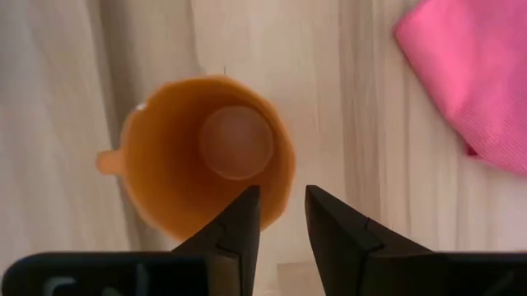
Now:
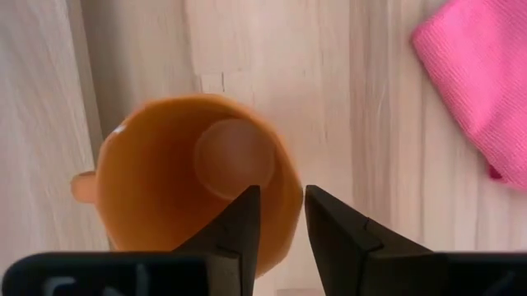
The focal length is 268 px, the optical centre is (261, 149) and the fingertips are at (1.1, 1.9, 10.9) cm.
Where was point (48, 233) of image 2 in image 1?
[71, 211]
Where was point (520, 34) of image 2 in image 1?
[490, 23]
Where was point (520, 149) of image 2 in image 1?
[492, 127]
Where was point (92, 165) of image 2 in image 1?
[110, 146]
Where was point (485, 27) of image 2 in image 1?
[458, 18]
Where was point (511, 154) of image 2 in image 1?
[485, 133]
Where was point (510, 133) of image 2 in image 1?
[482, 113]
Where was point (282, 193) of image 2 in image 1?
[279, 171]
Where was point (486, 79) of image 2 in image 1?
[460, 65]
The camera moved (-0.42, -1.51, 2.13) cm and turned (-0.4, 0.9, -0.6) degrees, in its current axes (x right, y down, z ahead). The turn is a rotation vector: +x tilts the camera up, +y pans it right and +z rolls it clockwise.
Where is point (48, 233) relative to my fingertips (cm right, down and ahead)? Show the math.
In image 1: (71, 211)
Lens distortion: small
Corrected for the turn = (71, 211) rotated by (0.4, -0.9, 0.6) degrees = (64, 208)
Shift in y = 208 - 233 = -25 px
Pixels from centre = 208 - 149 = 59 px
Depth = (focal length · move down - pixels from centre · move ahead) / shift = (268 · (-1.51) - 59 · 2.13) / (-25) = (-404.68 - 125.67) / (-25) = -530.35 / (-25) = 21.2 cm
Right of the camera ≈ -17.0 cm
Down from the camera ≈ 6.8 cm
Offset = (right, down, depth) - fingertips = (-17.0, 6.8, 21.2) - (1.1, 1.9, 10.9) = (-18.1, 4.9, 10.3) cm
Would closing now pinch that exact spot? no
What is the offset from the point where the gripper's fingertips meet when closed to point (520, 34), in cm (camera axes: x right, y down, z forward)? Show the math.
In image 1: (490, 23)
Lens distortion: small
Corrected for the turn = (490, 23) rotated by (0.4, -0.9, 0.6) degrees = (485, 25)
Shift in x = 485 - 520 = -35 px
Pixels from centre = 485 - 261 = 224 px
Depth = (focal length · move right - pixels from centre · move ahead) / shift = (268 · (-0.42) - 224 · 2.13) / (-35) = (-112.56 - 477.12) / (-35) = -589.68 / (-35) = 16.8 cm
Right of the camera ≈ 16.4 cm
Down from the camera ≈ -7.3 cm
Offset = (right, down, depth) - fingertips = (16.4, -7.3, 16.8) - (1.1, 1.9, 10.9) = (15.3, -9.2, 5.9) cm
Would closing now pinch that exact spot? no
